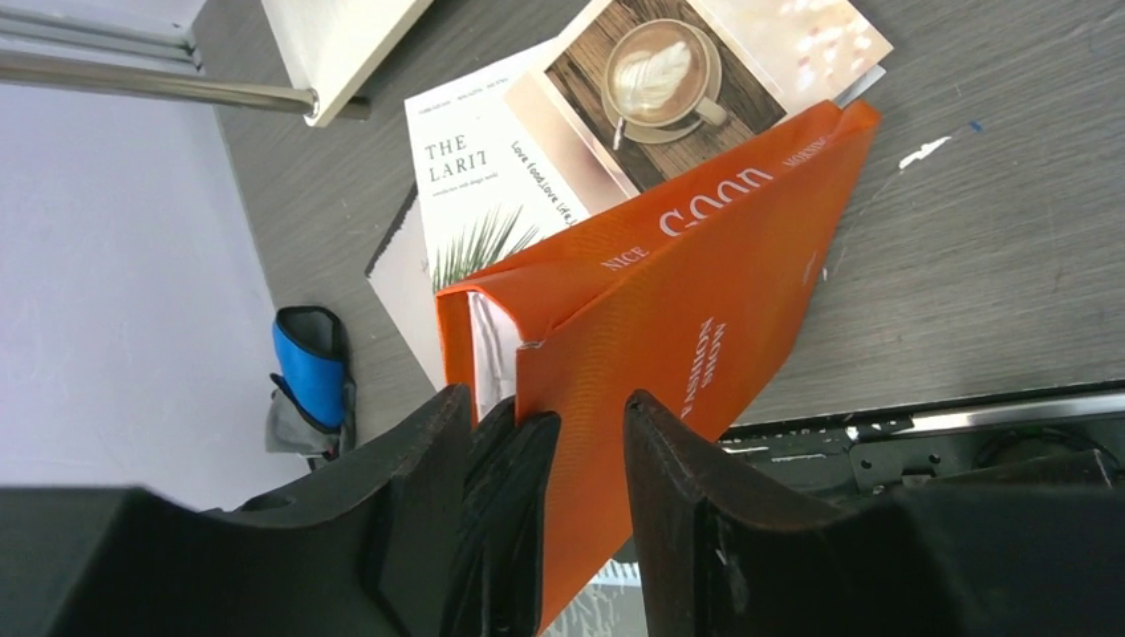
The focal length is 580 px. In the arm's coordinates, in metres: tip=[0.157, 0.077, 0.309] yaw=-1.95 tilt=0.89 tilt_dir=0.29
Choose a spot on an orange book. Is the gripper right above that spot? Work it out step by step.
Orange book: at (650, 301)
Going straight down, the gripper lands at: (655, 347)
Gap right in the picture ≈ 0.000 m
Gap up in the picture ≈ 0.016 m
Picture right, in the arm's axes = (cos(yaw), sin(yaw)) = (cos(-1.95), sin(-1.95)) = (-0.370, -0.929)
Picture up, in the arm's axes = (-sin(yaw), cos(yaw)) = (0.929, -0.370)
Move = gap right × picture right + gap up × picture up = 0.000 × (-0.370, -0.929) + 0.016 × (0.929, -0.370) = (0.015, -0.006) m
Goal = tip + move = (0.157, 0.077) + (0.015, -0.006) = (0.172, 0.071) m
Length of the move = √(0.015² + (-0.006)²) = 0.016 m
Lined up (within 0.02 m)? 0.016 < 0.02, so yes
